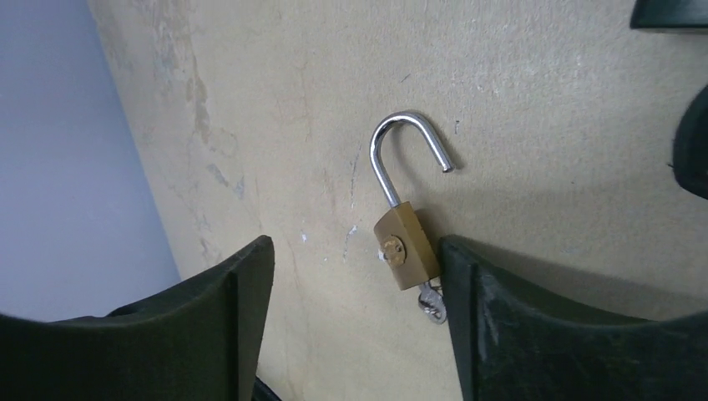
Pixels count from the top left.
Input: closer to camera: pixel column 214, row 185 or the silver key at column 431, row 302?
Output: silver key at column 431, row 302
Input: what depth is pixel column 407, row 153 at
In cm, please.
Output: 15.2
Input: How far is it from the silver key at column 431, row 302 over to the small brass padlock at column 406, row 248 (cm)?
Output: 3.4
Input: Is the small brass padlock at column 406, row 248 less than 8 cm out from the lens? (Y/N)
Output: N
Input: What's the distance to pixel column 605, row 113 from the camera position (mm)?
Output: 96
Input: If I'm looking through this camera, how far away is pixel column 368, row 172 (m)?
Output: 0.174
